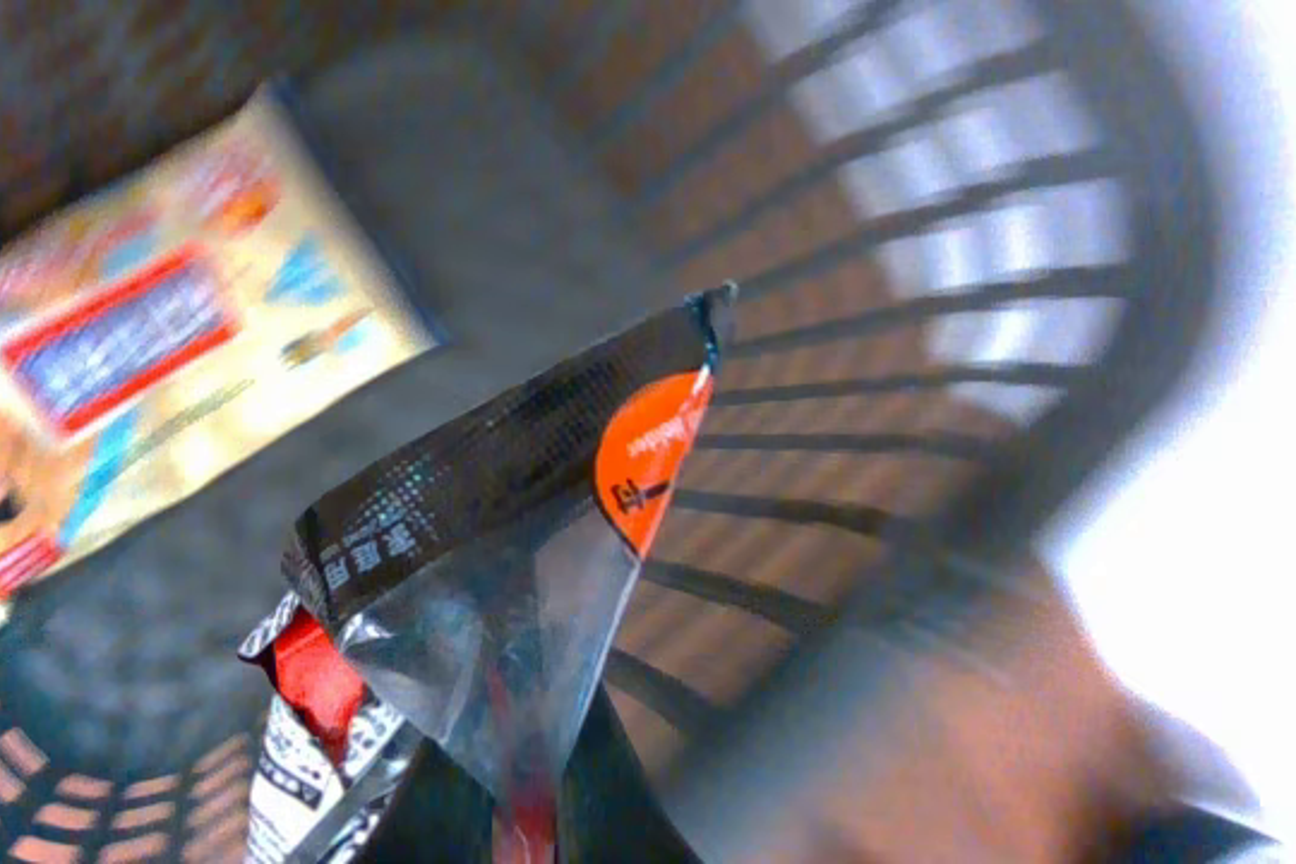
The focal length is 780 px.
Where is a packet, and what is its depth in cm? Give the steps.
Pixel: (46, 392)
Edge pixels: (34, 229), (199, 485)
Apparent span = sqrt((199 - 34)^2 + (485 - 229)^2) = 305 px
Actual span: about 10.6 cm
Distance = focal length * actual span / apparent span = 780 * 10.6 / 305 = 27.1 cm
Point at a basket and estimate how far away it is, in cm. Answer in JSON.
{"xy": [906, 159], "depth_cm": 27.8}
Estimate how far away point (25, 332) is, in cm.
26.6
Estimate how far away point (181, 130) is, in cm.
30.4
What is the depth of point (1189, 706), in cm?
52.2
